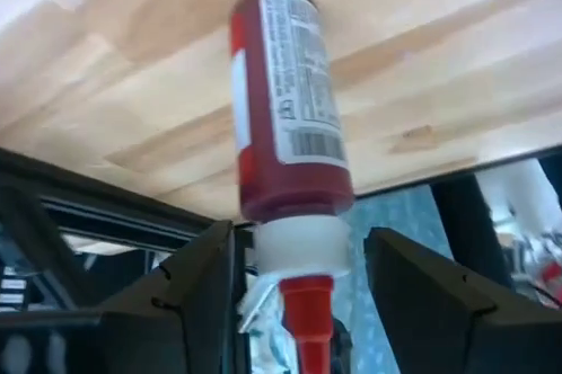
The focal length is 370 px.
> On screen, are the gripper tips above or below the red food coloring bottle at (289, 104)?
below
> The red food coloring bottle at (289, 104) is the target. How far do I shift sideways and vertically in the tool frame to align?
left 0.2 in, up 1.5 in
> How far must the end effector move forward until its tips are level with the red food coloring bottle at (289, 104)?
0.4 in
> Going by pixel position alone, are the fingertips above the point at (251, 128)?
no
